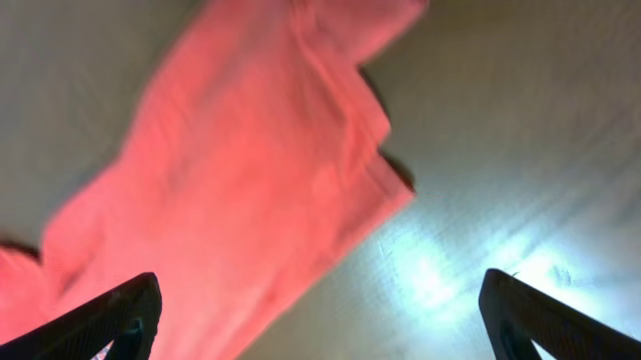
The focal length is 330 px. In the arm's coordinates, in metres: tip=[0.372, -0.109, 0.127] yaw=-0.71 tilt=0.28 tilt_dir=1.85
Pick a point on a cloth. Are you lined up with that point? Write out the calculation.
Cloth: pixel (247, 186)
Going straight down, the gripper lands at: (365, 176)
Error right in the picture ≈ -0.088 m
Error up in the picture ≈ -0.014 m
Picture right, in the arm's axes = (cos(yaw), sin(yaw)) = (cos(-0.71), sin(-0.71)) = (0.758, -0.652)
Picture up, in the arm's axes = (-sin(yaw), cos(yaw)) = (0.652, 0.758)
Move = error right * picture right + error up * picture up = -0.088 * (0.758, -0.652) + (-0.014) * (0.652, 0.758) = (-0.076, 0.047) m
Target = tip + move = (0.372, -0.109) + (-0.076, 0.047) = (0.296, -0.062) m
Distance to move = sqrt((-0.076)^2 + 0.047^2) = 0.089 m
Lined up (within 0.02 m)? 0.089 >= 0.02, so no
